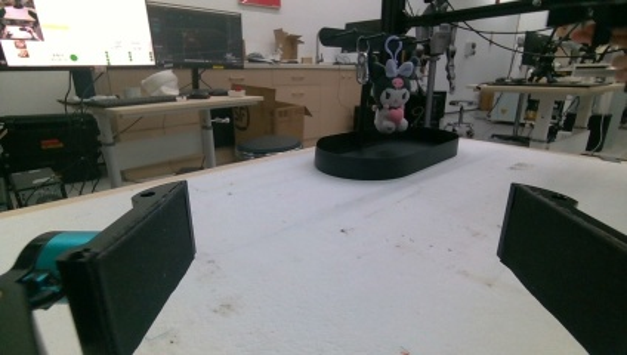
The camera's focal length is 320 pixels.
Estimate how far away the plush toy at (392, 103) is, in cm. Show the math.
Real span ~ 12.0 cm
Opposite edges: (392, 59), (392, 132)
Apparent span = 132 - 59 = 73 px
Distance from the camera = focal length * real span / apparent span = 320 * 12.0 / 73 = 52.6 cm
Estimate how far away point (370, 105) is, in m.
0.575
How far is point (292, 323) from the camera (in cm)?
18.2
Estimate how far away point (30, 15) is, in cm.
126.2
